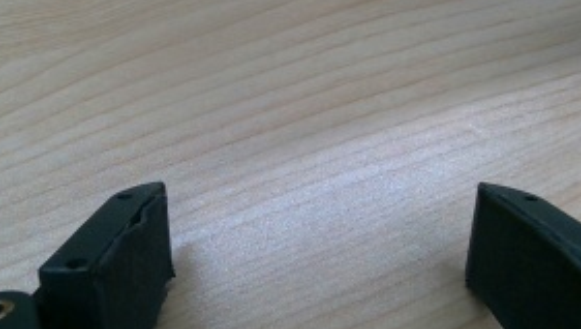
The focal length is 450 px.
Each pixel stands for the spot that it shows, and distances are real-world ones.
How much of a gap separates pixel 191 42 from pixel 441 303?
106mm

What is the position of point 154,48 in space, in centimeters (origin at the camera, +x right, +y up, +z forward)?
(-4.3, 3.7, 14.3)

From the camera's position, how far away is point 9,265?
104mm

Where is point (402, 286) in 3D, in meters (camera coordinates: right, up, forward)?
(0.026, -0.028, 0.104)

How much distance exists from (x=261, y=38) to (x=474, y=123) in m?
0.070

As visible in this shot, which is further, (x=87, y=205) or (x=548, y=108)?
(x=548, y=108)

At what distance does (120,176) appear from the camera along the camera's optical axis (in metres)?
0.118

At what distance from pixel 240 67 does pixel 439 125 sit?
61mm

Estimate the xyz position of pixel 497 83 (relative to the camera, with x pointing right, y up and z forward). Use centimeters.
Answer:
(6.2, 2.4, 13.8)

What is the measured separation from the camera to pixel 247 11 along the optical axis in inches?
6.02

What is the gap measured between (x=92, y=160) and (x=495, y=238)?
0.100 meters

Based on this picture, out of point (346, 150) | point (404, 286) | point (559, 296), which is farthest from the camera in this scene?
point (346, 150)

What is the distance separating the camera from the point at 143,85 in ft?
0.442

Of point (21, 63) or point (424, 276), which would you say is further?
point (21, 63)

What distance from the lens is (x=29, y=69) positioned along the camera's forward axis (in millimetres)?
137

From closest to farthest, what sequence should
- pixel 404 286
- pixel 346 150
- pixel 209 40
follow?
1. pixel 404 286
2. pixel 346 150
3. pixel 209 40

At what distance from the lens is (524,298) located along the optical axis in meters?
0.075

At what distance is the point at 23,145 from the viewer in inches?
4.82

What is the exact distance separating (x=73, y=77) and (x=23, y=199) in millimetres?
42

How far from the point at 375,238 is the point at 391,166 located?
0.86 inches

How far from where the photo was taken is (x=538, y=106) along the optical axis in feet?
0.439

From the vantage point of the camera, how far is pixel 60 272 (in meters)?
0.060

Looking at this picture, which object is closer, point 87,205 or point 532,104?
point 87,205
